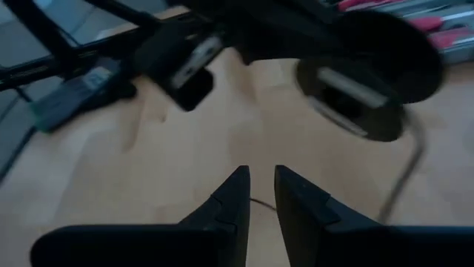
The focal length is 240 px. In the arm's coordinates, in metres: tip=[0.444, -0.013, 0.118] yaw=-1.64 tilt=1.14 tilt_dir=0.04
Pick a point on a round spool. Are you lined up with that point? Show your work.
Round spool: at (349, 96)
Going straight down, the gripper lands at: (286, 256)
Gap right in the picture ≈ 0.051 m
Gap up in the picture ≈ 0.042 m
Picture right, in the arm's axes = (cos(yaw), sin(yaw)) = (cos(-1.64), sin(-1.64)) = (-0.069, -0.998)
Picture up, in the arm's axes = (-sin(yaw), cos(yaw)) = (0.998, -0.069)
Move = gap right × picture right + gap up × picture up = 0.051 × (-0.069, -0.998) + 0.042 × (0.998, -0.069) = (0.038, -0.054) m
New position = tip + move = (0.444, -0.013) + (0.038, -0.054) = (0.482, -0.067) m
Distance to move = √(0.038² + (-0.054)²) = 0.066 m
Lined up (within 0.02 m)? 0.066 ≥ 0.02, so no
